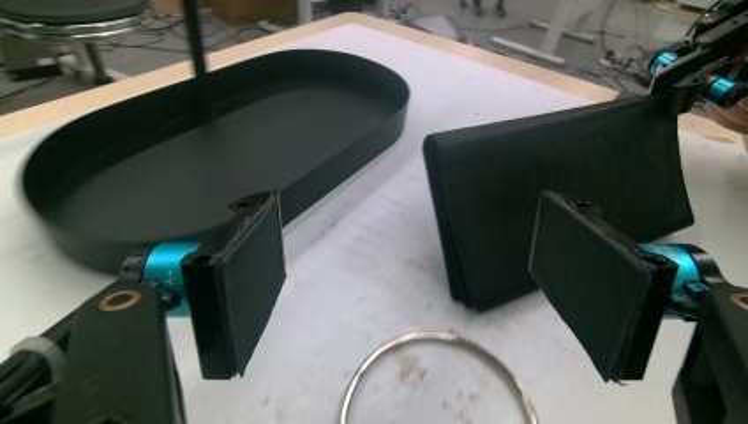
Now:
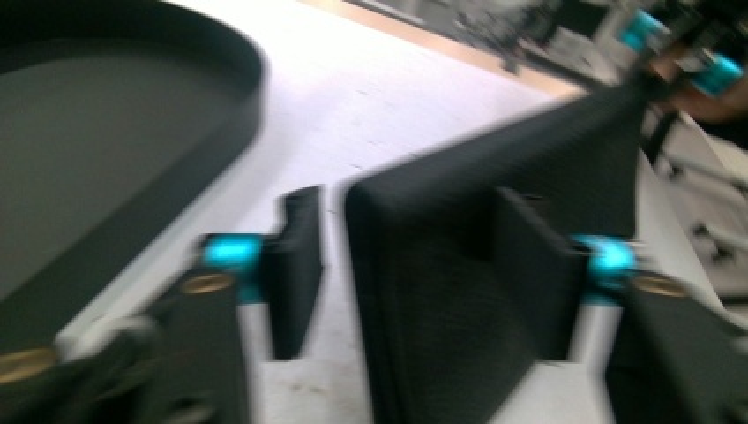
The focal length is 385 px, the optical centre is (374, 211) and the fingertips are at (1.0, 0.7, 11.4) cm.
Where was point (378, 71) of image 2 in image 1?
[492, 99]
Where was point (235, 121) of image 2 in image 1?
[381, 129]
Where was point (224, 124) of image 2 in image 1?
[373, 131]
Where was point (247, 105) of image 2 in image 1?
[392, 119]
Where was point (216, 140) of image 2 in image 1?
[366, 141]
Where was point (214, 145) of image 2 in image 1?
[365, 144]
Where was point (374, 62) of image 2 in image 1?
[491, 93]
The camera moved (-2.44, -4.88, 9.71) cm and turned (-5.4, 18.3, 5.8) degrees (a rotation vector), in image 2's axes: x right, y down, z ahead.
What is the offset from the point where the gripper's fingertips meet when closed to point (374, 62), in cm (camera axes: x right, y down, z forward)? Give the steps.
Match in image 1: (491, 93)
Lens distortion: small
Without the rotation = (491, 93) rotated by (5.4, -18.3, -5.8) degrees = (352, 52)
Disparity in x = 352 - 374 = -22 px
Pixels from centre = 352 - 374 = -22 px
Depth = (focal length * move right - pixels from centre * move ahead) / disparity = (385 * (-2.44) - (-22) * 9.71) / (-22) = (-939.4 - (-213.62)) / (-22) = -725.78 / (-22) = 33.0 cm
Right of the camera = (x - centre x) * depth / focal length = (374 - 374) * 33.0 / 385 = 0.0 cm
Down from the camera = (y - centre y) * depth / focal length = (62 - 211) * 33.0 / 385 = -12.8 cm
From the fingertips = (right, down, depth) - fingertips = (0.0, -12.8, 33.0) - (1.0, 0.7, 11.4) = (-1.0, -13.5, 21.6) cm
If I closed now, would that point be between the fingertips? no
